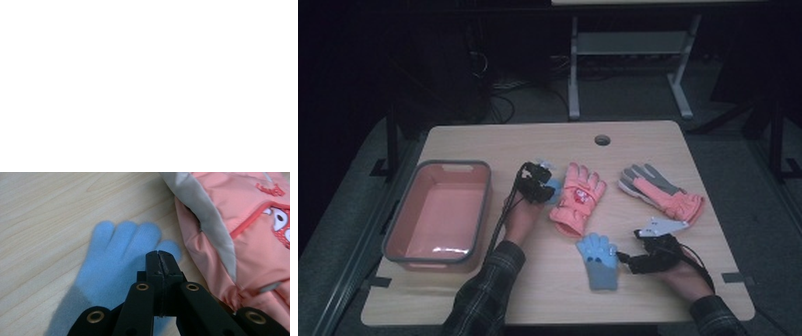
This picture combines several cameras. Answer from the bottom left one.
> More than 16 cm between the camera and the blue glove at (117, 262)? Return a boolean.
false
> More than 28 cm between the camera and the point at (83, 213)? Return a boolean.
false
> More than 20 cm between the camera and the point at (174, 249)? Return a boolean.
false
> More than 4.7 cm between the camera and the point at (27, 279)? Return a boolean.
true
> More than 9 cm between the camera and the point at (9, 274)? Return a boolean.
true
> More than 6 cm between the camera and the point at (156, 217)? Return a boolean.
true
